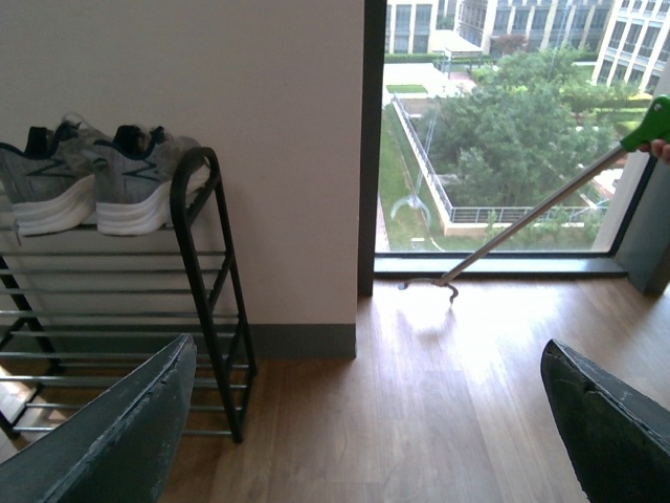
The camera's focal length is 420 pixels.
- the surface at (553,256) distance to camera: 4.4 ft
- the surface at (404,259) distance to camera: 4.2 ft
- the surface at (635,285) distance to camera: 4.0 ft
